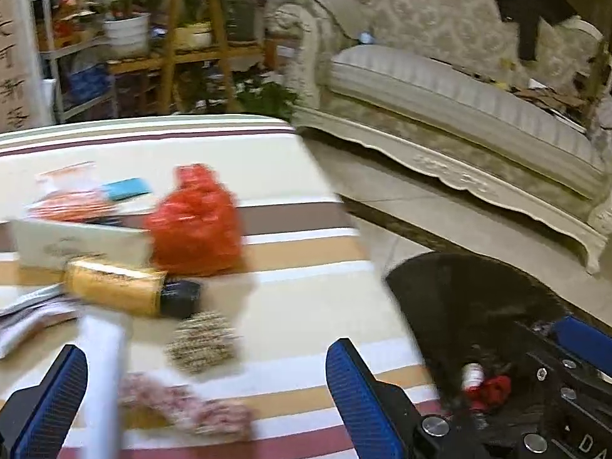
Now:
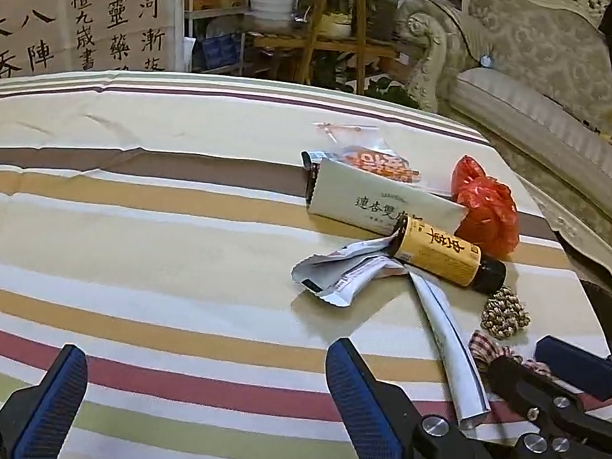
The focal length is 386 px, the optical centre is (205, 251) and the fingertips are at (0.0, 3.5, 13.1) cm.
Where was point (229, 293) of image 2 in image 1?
out of view
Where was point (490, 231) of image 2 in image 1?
[188, 249]
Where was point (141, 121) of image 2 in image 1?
out of view
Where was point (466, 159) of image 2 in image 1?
[185, 169]
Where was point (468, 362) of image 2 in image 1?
[103, 409]
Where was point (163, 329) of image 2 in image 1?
out of view
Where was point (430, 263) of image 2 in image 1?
[106, 301]
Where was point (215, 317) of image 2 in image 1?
out of view
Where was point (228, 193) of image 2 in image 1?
out of view
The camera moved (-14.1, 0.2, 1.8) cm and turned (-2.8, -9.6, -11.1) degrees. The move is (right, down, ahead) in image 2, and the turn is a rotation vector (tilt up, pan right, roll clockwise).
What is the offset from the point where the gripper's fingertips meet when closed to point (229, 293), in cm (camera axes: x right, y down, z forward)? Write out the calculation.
In image 1: out of view, so can't triangulate
Depth by eye ~ 17.8 cm
Right of the camera = (x - centre x) * depth / focal length = (229 - 205) * 17.8 / 386 = 1.1 cm
Down from the camera = (y - centre y) * depth / focal length = (293 - 251) * 17.8 / 386 = 1.9 cm
Offset = (right, down, depth) - fingertips = (1.1, 1.9, 17.8) - (0.0, 3.5, 13.1) = (1.1, -1.6, 4.7) cm
Between the fingers? no
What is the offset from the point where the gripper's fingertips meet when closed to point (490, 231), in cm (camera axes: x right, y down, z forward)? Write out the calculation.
In image 1: (188, 249)
Lens distortion: too large to triangulate
Depth by eye ~ 17.7 cm
Right of the camera ~ 16.4 cm
Down from the camera ~ -1.2 cm
Offset = (right, down, depth) - fingertips = (16.4, -1.2, 17.7) - (0.0, 3.5, 13.1) = (16.4, -4.7, 4.6) cm
Between the fingers? no
